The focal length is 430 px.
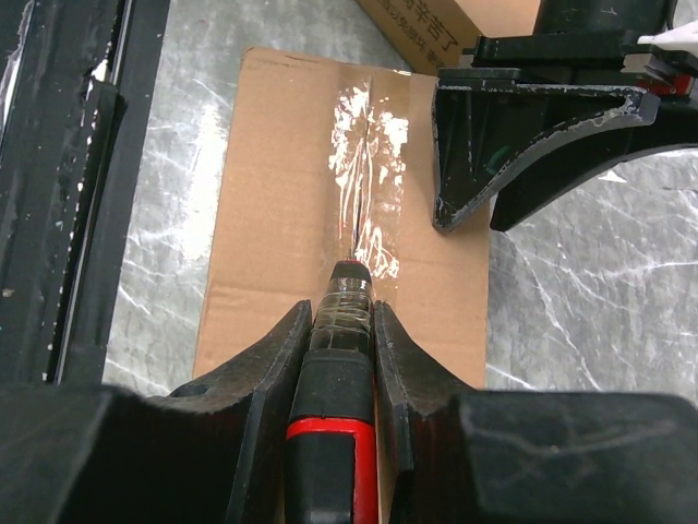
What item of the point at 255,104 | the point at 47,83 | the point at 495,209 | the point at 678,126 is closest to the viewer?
the point at 678,126

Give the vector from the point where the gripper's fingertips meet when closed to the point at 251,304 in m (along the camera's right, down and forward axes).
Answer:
(-0.052, 0.006, 0.084)

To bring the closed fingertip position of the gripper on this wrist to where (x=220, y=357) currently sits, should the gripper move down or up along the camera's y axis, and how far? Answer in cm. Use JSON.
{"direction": "down", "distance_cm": 3.3}

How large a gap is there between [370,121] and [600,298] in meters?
0.267

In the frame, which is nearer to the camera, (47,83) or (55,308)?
(55,308)

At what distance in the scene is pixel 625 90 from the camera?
0.509ft

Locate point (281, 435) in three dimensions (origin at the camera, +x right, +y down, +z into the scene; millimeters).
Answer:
(-16, 37, 91)

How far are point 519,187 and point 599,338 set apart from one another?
0.192 meters

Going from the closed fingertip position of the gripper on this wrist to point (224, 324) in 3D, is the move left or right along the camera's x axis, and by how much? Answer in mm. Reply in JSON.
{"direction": "left", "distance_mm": 66}

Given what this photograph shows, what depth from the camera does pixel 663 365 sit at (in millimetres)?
376

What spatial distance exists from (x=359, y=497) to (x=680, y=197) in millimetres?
462

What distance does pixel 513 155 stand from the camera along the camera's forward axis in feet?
0.660

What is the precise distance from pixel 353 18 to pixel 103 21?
0.703 ft

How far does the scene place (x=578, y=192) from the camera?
15.49 inches

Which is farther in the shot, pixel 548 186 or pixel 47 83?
pixel 47 83

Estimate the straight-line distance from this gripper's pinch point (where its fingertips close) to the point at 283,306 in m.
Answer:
0.093

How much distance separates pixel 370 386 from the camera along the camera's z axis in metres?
0.106

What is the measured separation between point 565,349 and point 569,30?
10.48 inches

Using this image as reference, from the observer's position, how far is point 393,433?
2.69 inches

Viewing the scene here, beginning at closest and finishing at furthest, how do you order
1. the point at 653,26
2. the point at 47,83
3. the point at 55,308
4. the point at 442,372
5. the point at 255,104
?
the point at 442,372 → the point at 653,26 → the point at 255,104 → the point at 55,308 → the point at 47,83

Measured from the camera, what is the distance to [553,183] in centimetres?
24.9

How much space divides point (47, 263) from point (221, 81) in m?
0.199

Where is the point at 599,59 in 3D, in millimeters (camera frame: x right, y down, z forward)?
(96, -80, 169)

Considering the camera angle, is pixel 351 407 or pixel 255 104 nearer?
pixel 351 407

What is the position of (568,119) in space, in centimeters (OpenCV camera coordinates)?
(8.8, -5.8, 17.8)

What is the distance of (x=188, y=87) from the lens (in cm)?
35.8

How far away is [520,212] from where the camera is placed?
0.269m
